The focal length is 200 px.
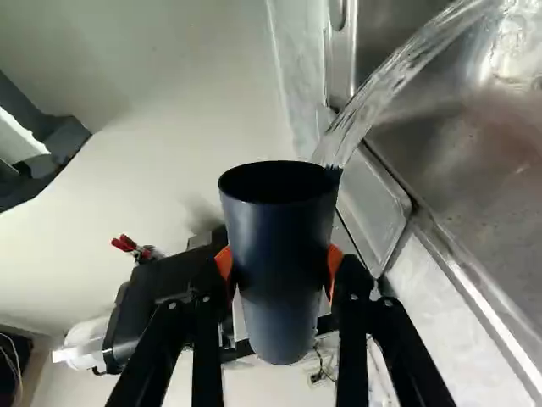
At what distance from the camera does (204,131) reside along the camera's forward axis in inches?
19.28

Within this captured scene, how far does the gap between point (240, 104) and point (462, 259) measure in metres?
0.477

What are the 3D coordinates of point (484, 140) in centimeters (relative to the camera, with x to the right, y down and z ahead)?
(28.6, -9.9, 27.4)

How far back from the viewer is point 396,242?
28.7 cm

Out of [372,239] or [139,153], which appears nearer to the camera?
[372,239]

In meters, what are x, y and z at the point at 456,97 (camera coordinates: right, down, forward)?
(0.287, -0.184, 0.319)

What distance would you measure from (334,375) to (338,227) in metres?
0.675

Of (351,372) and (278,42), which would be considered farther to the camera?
(278,42)

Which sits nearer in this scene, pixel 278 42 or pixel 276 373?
pixel 278 42

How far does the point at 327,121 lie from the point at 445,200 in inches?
11.60

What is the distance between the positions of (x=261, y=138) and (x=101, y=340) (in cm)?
77.3

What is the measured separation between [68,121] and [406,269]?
68.0 cm

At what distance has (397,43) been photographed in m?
0.287

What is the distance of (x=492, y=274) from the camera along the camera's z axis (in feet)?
0.609

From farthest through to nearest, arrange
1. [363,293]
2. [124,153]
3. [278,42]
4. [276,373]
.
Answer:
[276,373] > [124,153] > [278,42] > [363,293]

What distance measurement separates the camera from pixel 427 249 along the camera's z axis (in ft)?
0.843

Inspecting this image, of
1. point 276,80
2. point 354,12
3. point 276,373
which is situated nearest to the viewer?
point 354,12

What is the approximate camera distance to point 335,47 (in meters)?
0.334

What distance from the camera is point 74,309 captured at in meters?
1.011

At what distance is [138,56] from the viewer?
1.196ft

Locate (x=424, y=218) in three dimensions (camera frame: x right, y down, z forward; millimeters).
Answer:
(180, 8, 249)

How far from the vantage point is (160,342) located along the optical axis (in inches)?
3.96

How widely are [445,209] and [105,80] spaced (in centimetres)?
60.0
